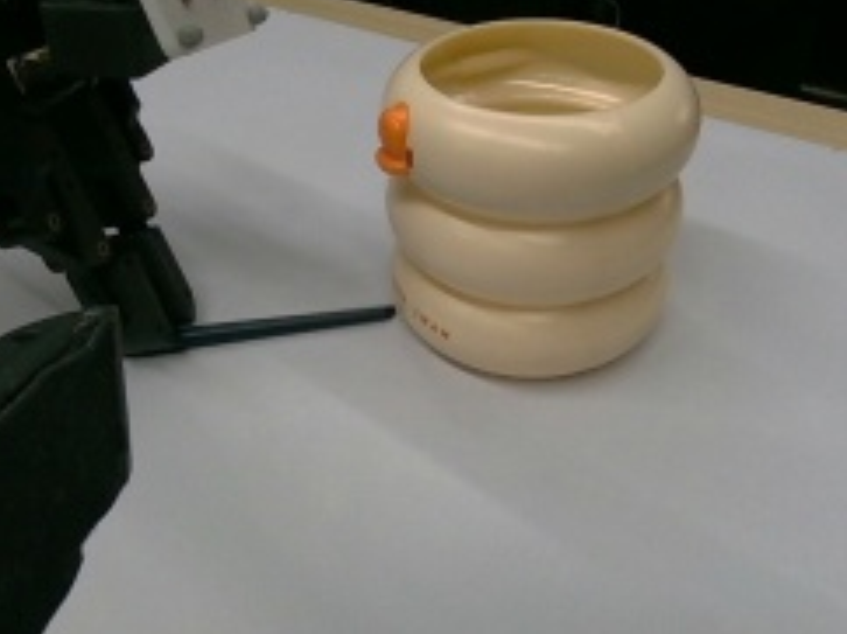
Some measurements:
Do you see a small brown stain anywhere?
No.
Locate the holder and estimate the distance from the camera (m).
(537,204), 0.218 meters
At which pixel can you see the small orange knob, and how far away, in m?
(397,138), 0.229 meters
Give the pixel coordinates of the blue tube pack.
I can't spot any blue tube pack.
Give the pixel coordinates of the pencil.
(292,324)
